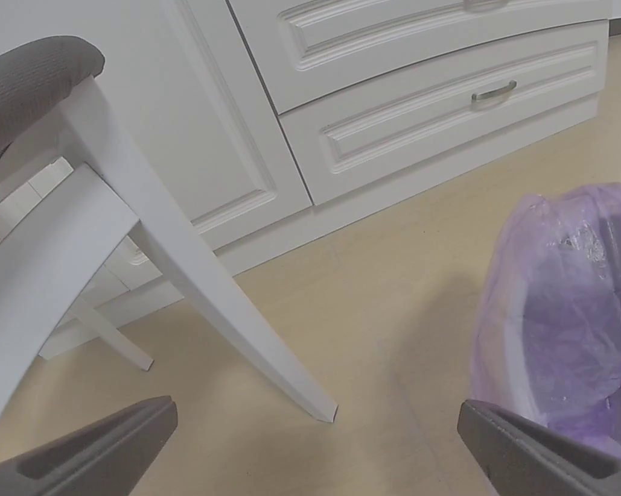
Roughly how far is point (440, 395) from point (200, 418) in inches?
13.67

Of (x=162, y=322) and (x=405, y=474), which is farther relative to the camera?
(x=162, y=322)

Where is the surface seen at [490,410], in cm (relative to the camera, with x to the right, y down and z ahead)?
(5.0, 4.5, 7.3)

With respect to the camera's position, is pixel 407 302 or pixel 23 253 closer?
pixel 23 253

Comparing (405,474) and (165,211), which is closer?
(165,211)

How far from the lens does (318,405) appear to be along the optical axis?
33.4 cm

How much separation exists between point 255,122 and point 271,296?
0.300 m

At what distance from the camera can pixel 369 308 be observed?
1.567 ft

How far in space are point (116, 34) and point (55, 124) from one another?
0.339 m

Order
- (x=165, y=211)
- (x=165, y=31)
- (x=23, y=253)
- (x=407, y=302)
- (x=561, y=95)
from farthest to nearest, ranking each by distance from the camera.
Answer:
1. (x=561, y=95)
2. (x=407, y=302)
3. (x=165, y=31)
4. (x=165, y=211)
5. (x=23, y=253)

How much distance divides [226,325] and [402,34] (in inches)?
18.49

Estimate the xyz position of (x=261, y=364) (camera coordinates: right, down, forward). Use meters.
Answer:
(-0.042, 0.099, 0.253)

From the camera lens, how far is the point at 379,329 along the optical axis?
0.445 meters

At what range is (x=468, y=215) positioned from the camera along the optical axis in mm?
542

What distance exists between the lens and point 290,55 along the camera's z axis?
1.300ft

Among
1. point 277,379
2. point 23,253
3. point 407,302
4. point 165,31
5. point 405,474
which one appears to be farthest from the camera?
point 407,302

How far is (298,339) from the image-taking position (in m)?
0.479

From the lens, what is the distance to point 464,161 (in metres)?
0.598

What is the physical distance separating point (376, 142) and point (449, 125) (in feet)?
0.492

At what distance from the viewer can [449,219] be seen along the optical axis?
550 millimetres

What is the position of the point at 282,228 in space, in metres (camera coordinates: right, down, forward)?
(-0.052, -0.038, 0.587)

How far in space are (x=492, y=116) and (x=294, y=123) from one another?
396 mm

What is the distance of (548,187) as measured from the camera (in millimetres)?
515
